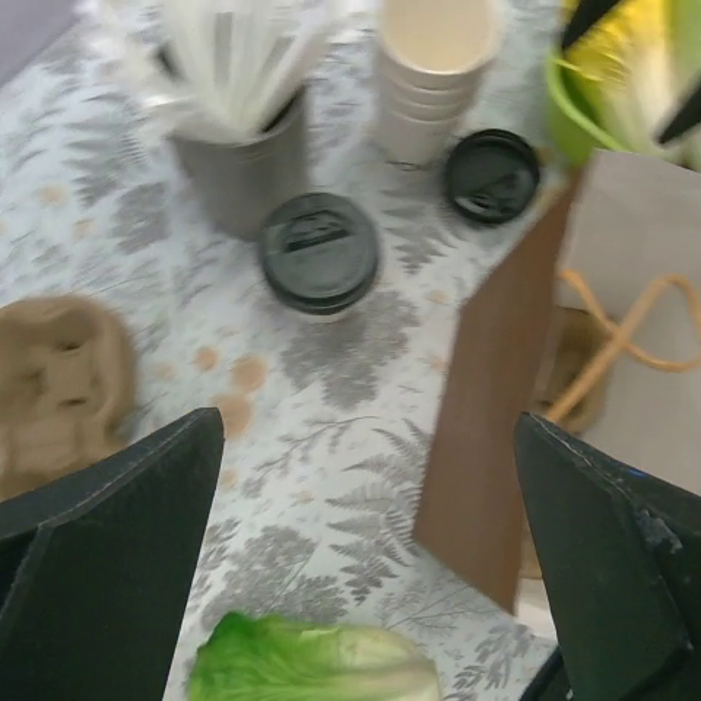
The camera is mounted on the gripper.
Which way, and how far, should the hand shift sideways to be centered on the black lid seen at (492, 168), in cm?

Probably 11.1 centimetres to the right.

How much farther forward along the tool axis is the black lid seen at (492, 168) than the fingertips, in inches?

15.6 inches from the fingertips.

